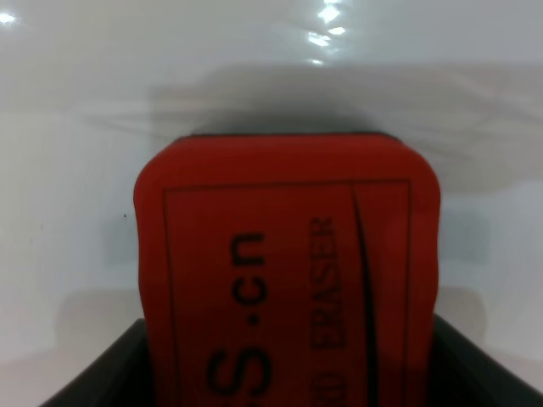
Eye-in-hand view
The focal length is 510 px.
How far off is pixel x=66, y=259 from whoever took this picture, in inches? 5.3 in
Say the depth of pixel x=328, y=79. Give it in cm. 12.3 cm
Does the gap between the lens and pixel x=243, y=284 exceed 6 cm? Yes
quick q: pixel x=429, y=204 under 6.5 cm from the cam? No
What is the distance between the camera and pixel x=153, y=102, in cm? 12.5 cm
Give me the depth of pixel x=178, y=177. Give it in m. 0.089 m
